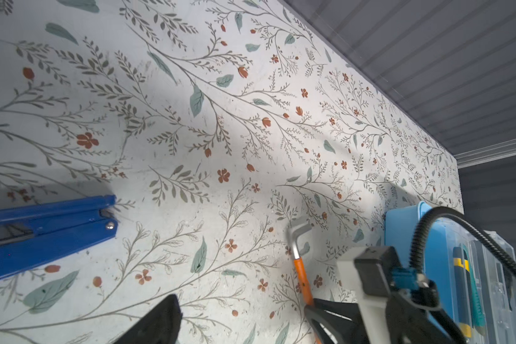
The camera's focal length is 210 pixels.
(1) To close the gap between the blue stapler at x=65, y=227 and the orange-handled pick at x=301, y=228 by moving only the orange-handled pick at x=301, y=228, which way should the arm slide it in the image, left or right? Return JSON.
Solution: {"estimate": "left"}
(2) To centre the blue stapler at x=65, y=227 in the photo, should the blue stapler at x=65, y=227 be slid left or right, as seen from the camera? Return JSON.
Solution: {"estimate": "right"}
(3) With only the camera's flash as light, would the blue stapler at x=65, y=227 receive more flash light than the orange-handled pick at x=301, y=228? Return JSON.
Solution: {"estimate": "yes"}
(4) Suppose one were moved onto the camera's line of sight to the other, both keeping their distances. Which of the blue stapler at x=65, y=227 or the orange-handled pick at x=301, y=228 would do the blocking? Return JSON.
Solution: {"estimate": "the blue stapler"}
